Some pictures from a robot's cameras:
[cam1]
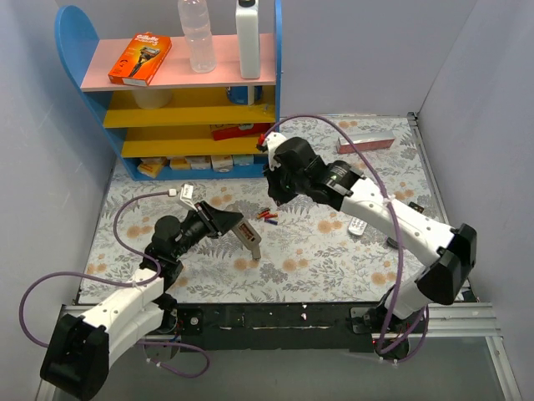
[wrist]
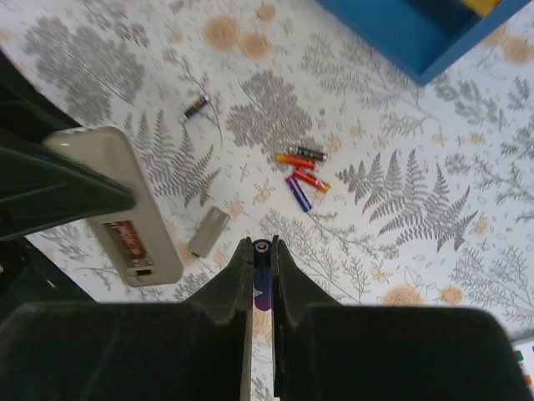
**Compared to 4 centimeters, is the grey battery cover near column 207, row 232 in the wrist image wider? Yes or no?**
no

